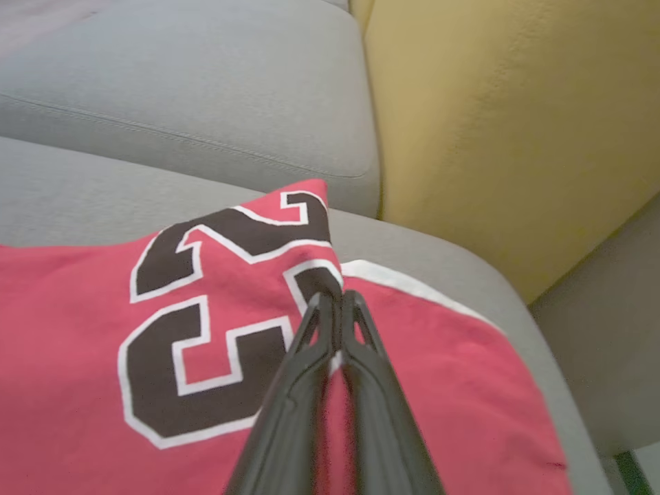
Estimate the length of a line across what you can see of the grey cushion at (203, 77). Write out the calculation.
Real span: about 51.8 cm
Edges: (37, 41), (371, 114)
Span in pixels = sqrt((371 - 37)^2 + (114 - 41)^2) = 342 px
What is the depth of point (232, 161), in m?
0.424
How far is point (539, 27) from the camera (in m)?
0.304
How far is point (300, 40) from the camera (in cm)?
73.1
